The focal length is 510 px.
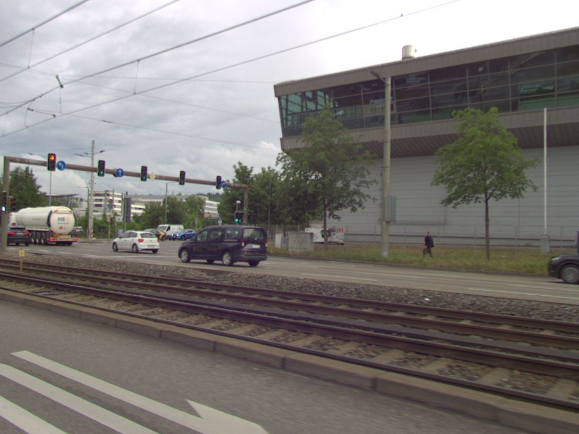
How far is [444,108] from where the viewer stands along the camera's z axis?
42766 millimetres

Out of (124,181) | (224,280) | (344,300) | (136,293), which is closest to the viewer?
(344,300)

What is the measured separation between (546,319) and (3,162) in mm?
27854

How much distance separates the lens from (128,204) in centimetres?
7133

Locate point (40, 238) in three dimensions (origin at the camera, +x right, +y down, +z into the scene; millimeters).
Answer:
(-21855, 1805, 42532)

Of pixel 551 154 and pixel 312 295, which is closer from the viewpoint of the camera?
pixel 312 295

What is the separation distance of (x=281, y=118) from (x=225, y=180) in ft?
45.9

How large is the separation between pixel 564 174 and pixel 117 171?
3422 centimetres

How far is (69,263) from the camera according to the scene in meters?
21.3

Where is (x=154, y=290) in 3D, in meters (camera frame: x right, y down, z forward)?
(-3.56, 1.88, 13.01)

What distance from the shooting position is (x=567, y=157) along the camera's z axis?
41814 millimetres

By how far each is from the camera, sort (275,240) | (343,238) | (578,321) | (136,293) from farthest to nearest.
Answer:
(343,238)
(275,240)
(136,293)
(578,321)

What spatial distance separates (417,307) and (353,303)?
4.72ft

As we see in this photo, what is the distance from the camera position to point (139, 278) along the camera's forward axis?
52.7ft

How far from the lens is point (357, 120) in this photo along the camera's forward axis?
155 ft

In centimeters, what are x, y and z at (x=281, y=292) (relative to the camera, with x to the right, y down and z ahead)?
(-23, 180, 1237)

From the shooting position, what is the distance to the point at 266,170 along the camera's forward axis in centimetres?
6529

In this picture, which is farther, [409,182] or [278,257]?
[409,182]

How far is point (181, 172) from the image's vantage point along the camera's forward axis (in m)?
36.5

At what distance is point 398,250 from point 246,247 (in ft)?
72.2

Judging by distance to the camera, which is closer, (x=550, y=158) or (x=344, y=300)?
(x=344, y=300)

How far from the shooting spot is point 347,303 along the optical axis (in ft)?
36.7

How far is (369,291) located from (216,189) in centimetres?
2852
